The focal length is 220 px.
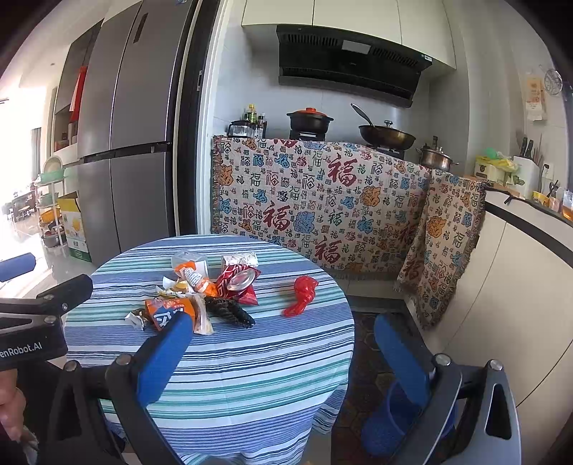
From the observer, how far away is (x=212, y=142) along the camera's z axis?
0.793 meters

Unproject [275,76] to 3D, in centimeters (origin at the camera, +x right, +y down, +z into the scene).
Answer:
(-4.8, -110.3, 111.3)

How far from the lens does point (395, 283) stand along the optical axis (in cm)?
89.9

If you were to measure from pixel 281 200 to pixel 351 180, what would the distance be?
0.292m

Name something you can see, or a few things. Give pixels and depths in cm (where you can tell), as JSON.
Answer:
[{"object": "blue bin", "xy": [397, 419]}, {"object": "table", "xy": [232, 376], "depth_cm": 27.0}, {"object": "orange wrapper", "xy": [172, 311]}]

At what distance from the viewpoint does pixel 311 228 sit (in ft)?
2.982

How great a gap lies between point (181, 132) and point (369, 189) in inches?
31.42

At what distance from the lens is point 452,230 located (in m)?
0.630

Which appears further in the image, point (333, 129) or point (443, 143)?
point (333, 129)

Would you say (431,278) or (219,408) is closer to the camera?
(219,408)

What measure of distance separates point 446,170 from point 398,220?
352 millimetres

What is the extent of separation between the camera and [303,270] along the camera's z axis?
571mm

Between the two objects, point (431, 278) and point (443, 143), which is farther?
point (443, 143)

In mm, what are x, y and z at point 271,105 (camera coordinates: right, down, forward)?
(-73, -903, 1199)

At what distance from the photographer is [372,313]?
106.4cm

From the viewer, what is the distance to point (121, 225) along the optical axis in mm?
963

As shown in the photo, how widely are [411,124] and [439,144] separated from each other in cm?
28.7

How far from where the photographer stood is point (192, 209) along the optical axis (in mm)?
873
